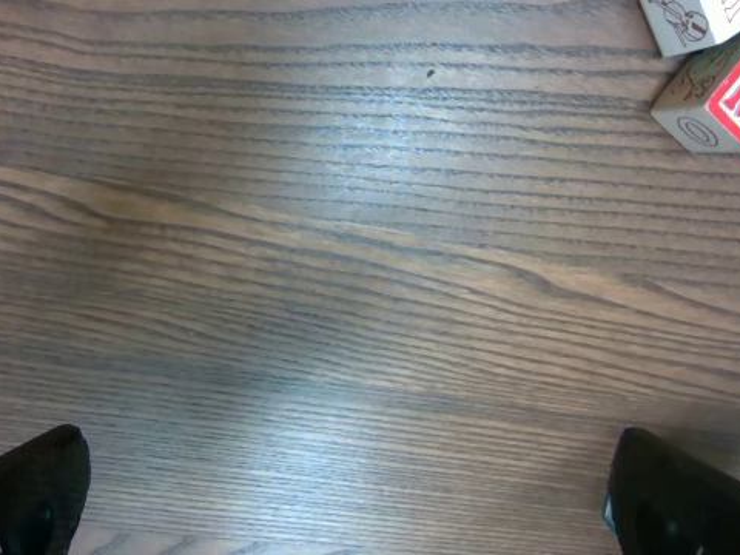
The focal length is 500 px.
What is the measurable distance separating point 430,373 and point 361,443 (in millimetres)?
47

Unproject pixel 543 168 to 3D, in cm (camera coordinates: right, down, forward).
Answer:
(7.5, -4.7, 22.2)

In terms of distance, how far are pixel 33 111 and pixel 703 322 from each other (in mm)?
314

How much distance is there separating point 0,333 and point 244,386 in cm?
10.3

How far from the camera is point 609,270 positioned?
23.9cm

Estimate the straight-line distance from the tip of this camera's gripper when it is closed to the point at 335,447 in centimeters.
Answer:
15.1

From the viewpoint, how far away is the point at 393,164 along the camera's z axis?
0.21 meters

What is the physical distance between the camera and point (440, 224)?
0.721 feet

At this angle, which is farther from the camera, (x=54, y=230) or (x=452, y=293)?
(x=452, y=293)

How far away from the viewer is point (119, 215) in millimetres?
196

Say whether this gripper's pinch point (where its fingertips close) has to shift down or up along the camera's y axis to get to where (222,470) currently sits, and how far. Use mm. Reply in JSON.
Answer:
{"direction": "down", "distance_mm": 57}

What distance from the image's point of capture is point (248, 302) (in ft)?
0.70

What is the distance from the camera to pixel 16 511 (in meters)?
0.07

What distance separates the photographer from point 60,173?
0.617 feet

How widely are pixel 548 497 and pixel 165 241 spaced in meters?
0.23

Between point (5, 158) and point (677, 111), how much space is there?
26.6 cm

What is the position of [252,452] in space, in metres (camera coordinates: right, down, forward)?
(-0.055, 0.082, 0.231)

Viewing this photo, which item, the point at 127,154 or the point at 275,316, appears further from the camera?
the point at 275,316

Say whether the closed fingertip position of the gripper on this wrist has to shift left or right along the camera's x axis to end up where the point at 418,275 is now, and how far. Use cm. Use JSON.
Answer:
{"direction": "right", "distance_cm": 2.7}

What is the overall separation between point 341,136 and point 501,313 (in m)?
0.11

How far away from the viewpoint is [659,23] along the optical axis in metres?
0.21

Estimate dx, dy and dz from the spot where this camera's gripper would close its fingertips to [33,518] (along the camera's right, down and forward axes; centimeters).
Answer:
(-4.5, 0.3, -2.3)

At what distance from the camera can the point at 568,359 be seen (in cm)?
24.7

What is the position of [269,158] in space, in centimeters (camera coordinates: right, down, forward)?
(-4.1, -4.8, 20.1)

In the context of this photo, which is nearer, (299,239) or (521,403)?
(299,239)
